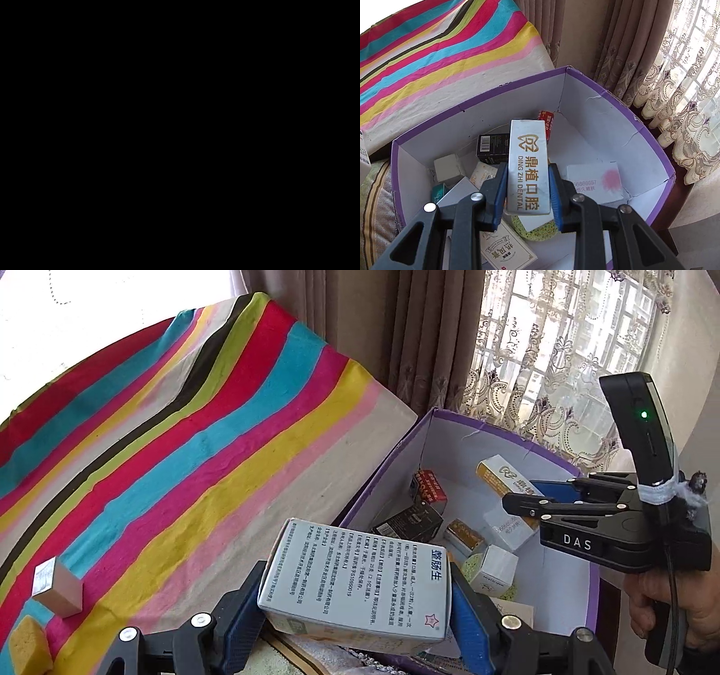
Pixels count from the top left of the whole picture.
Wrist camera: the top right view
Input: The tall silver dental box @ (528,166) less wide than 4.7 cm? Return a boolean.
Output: true
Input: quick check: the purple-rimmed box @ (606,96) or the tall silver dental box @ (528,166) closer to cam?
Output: tall silver dental box
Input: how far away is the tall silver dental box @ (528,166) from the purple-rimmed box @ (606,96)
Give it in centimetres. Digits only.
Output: 17.4
